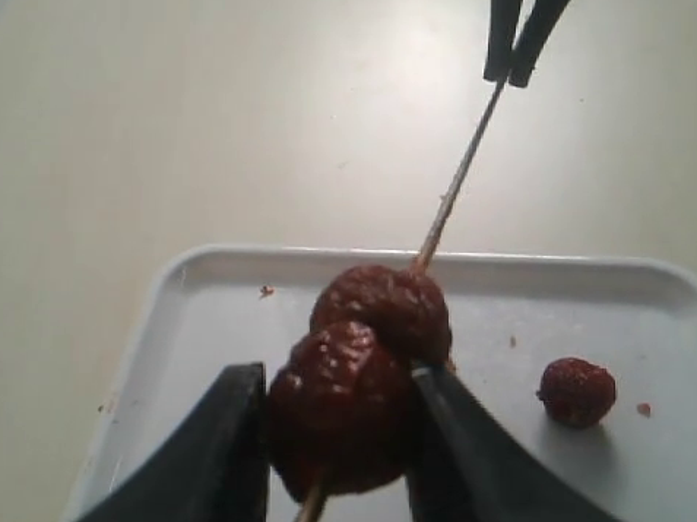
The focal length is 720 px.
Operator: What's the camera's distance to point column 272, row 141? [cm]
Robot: About 42.9 centimeters
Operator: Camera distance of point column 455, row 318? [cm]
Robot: About 33.2 centimeters
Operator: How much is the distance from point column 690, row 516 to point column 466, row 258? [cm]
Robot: About 13.9 centimeters
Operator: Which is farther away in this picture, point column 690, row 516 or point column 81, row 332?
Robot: Point column 81, row 332
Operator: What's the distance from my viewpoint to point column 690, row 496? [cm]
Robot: About 27.4 centimeters
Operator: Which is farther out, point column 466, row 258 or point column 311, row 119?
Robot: Point column 311, row 119
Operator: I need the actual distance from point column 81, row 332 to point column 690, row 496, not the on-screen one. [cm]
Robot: About 27.0 centimeters
